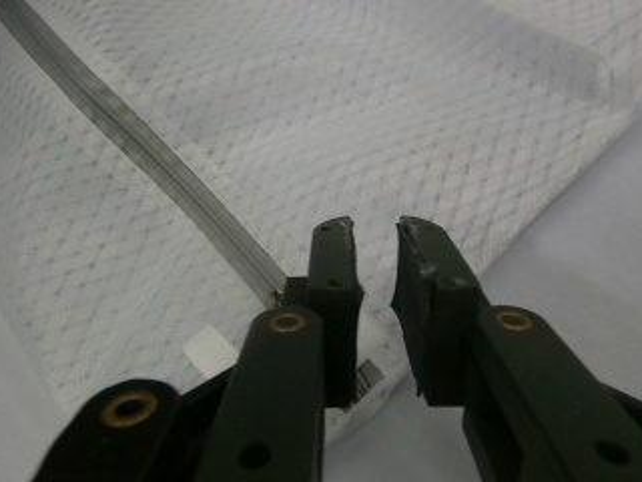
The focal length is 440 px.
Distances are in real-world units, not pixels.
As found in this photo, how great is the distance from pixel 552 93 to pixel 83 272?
17.4cm

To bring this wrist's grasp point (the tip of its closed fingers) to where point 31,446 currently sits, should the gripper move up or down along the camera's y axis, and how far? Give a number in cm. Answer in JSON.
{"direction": "down", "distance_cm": 6.1}

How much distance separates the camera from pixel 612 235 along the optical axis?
0.397 ft

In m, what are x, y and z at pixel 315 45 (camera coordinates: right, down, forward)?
(-0.002, -0.080, 0.178)

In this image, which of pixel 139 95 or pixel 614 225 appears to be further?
pixel 139 95

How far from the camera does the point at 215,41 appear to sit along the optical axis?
0.627ft

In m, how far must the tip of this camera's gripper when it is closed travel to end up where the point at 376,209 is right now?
0.029

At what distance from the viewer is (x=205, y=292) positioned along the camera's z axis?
0.137 metres

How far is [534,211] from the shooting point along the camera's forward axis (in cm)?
12.9

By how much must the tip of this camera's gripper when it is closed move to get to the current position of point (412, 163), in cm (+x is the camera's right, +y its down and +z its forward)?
(1.4, -3.2, 3.0)

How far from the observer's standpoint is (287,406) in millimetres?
53

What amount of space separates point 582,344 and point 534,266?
2.5cm

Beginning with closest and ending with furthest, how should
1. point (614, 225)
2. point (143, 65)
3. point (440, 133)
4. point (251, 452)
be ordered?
point (251, 452)
point (614, 225)
point (440, 133)
point (143, 65)

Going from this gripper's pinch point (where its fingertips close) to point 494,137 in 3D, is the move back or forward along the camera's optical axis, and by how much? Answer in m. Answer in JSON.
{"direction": "forward", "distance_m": 0.034}

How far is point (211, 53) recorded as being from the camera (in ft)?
0.612

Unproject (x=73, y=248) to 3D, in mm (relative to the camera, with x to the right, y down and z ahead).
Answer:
(-89, 3, 163)

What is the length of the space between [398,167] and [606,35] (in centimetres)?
8.8

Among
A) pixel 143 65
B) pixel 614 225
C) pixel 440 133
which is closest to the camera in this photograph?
pixel 614 225

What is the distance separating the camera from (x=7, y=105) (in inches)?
7.90

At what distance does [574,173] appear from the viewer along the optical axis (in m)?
0.130

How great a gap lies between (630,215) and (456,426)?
0.261ft

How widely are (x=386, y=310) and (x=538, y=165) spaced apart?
72 millimetres

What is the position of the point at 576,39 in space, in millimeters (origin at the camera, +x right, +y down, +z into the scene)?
(90, -71, 146)

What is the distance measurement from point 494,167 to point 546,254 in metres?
0.033

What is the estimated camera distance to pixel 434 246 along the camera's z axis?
83 mm

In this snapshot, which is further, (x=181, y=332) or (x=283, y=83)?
(x=283, y=83)

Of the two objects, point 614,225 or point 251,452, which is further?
point 614,225
